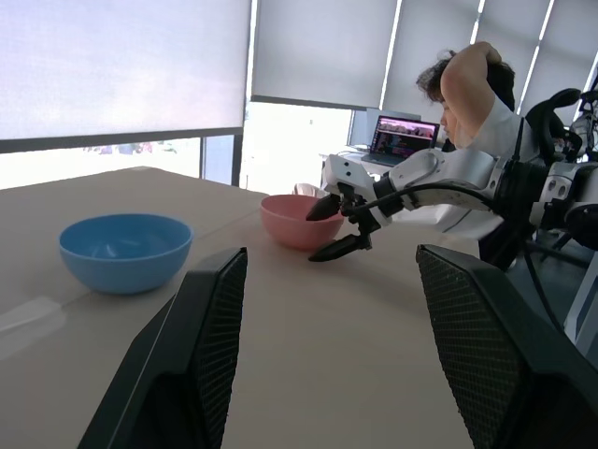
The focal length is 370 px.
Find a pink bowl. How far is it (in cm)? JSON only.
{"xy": [287, 226], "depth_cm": 52.0}
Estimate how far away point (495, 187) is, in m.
0.39
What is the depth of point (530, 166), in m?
0.37
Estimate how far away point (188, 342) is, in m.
0.06
